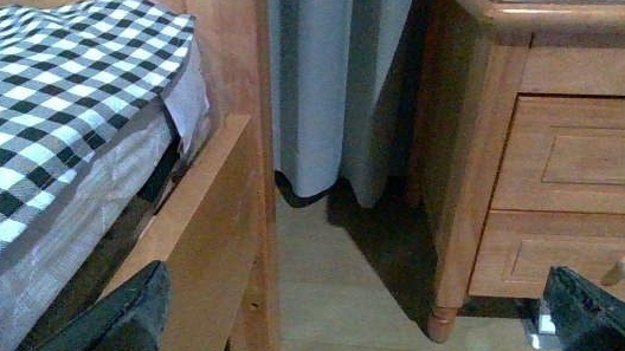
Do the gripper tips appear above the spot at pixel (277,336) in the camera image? yes
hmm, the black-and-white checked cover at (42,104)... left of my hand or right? left
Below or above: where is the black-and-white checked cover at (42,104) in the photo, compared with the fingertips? above
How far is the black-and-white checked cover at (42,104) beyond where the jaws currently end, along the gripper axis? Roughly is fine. 0.14 m
